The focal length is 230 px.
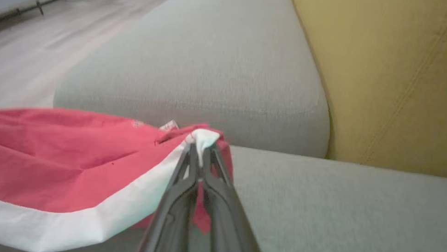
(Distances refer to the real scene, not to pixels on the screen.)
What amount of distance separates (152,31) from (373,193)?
561 millimetres

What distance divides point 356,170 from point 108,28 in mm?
2036

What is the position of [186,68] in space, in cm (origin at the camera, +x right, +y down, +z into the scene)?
(-7.2, -11.1, 43.5)

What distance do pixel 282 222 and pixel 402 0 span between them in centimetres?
29.8

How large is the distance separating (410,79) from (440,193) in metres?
0.13

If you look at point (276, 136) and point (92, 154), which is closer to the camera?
point (92, 154)

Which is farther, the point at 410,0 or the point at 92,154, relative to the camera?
the point at 410,0

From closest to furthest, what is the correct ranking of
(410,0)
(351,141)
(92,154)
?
(92,154) → (410,0) → (351,141)

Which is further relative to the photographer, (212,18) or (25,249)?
(212,18)

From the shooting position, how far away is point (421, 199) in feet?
0.73

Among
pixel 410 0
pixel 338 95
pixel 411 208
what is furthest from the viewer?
pixel 338 95

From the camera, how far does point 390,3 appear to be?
31.1cm

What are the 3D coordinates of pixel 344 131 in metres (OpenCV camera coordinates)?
(0.201, 0.009, 0.401)

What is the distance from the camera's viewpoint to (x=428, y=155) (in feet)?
1.05

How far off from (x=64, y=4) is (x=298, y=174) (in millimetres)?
3369

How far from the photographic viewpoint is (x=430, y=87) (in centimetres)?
27.5

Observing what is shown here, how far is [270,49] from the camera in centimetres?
51.4

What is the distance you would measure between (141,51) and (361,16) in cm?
41.1

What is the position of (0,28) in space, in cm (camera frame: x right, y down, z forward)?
(-204.4, -90.1, 182.9)

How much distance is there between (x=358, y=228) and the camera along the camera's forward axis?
18.8cm

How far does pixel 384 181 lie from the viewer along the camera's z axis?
24.1cm

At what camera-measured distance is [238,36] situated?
0.55 m

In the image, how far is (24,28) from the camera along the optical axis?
5.942 ft
